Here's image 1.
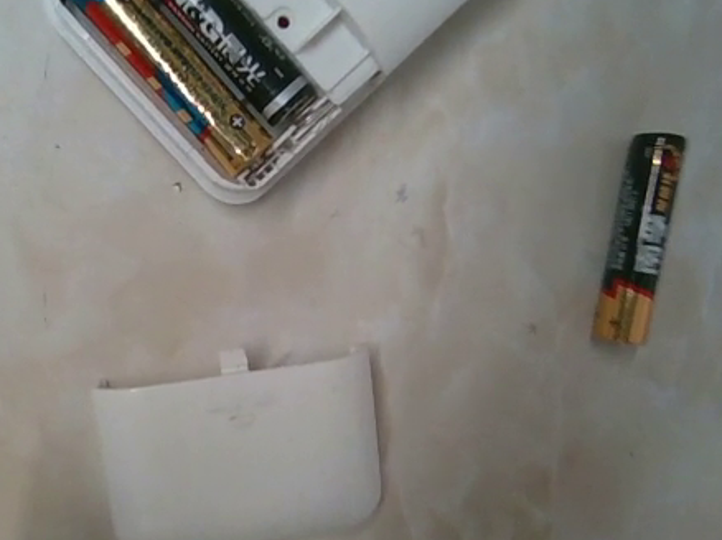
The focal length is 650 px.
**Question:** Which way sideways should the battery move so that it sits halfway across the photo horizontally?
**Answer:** left

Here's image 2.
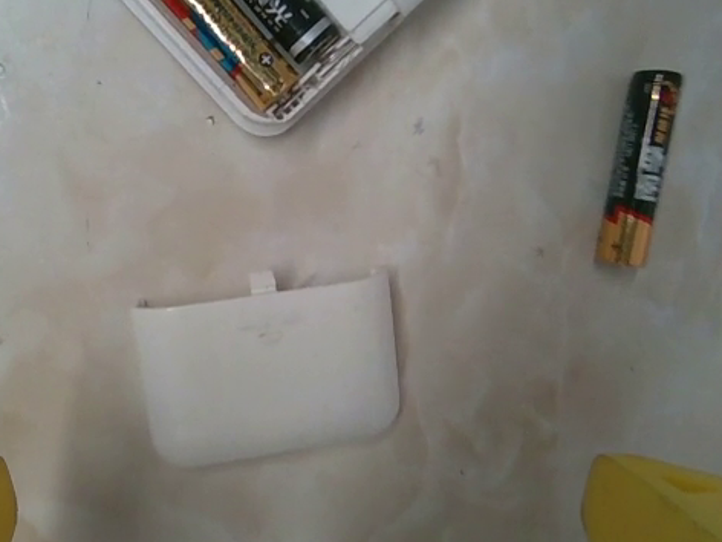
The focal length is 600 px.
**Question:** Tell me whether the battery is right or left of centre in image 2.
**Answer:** right

